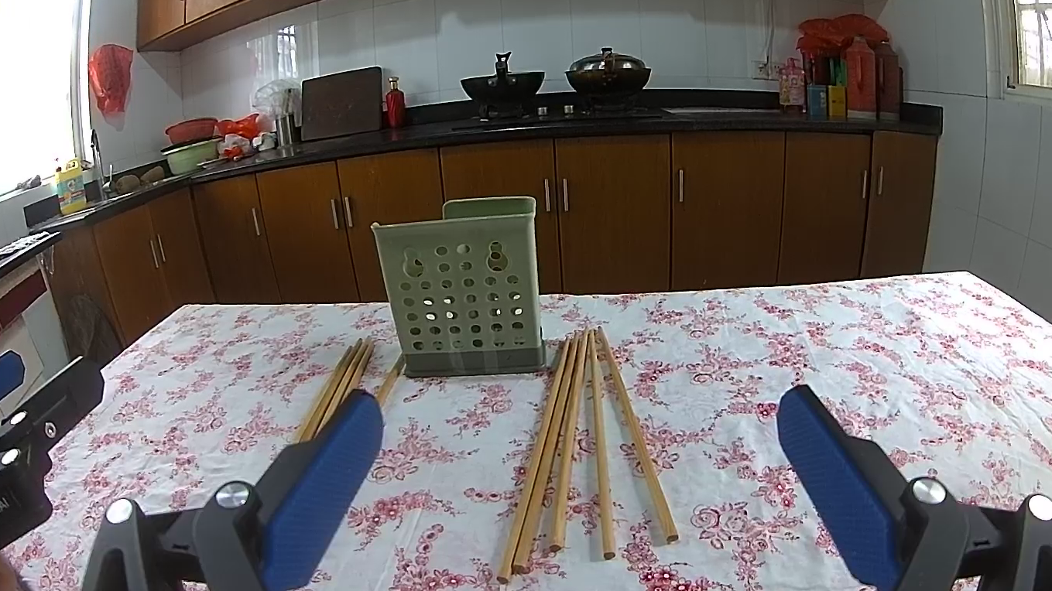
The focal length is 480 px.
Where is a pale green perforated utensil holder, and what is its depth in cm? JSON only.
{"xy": [461, 275], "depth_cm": 36.9}
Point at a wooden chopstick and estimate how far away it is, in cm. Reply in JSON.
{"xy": [625, 401], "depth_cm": 35.3}
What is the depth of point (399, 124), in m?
1.874
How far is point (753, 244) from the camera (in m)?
1.605
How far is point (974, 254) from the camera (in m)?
1.345
